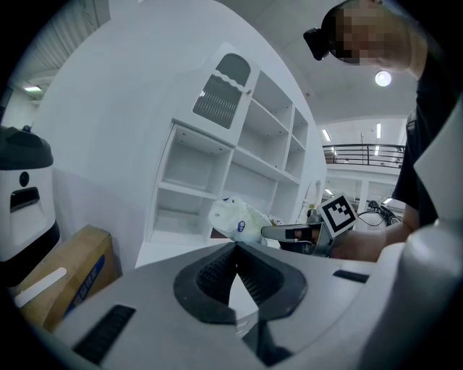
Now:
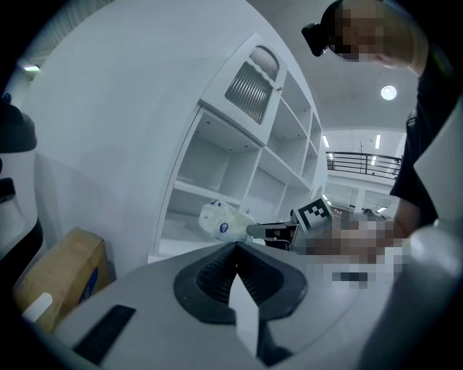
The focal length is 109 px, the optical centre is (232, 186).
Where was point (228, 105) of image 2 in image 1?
[196, 118]
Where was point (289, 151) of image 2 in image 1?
[272, 148]
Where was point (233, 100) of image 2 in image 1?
[201, 113]
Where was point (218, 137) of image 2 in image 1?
[197, 144]
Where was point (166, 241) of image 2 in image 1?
[157, 232]
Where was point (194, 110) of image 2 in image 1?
[170, 126]
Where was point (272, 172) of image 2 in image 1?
[257, 169]
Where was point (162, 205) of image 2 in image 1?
[151, 201]
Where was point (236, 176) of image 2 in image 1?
[216, 176]
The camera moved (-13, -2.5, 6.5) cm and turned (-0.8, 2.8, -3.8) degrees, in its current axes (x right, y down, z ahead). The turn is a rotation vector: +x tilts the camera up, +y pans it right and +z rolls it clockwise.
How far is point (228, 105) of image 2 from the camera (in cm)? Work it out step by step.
In image 1: (196, 118)
Lens distortion: too large to triangulate
Estimated depth ≈ 30.7 cm
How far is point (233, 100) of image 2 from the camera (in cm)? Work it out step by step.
In image 1: (201, 113)
Lens distortion: too large to triangulate
Estimated depth ≈ 31.4 cm
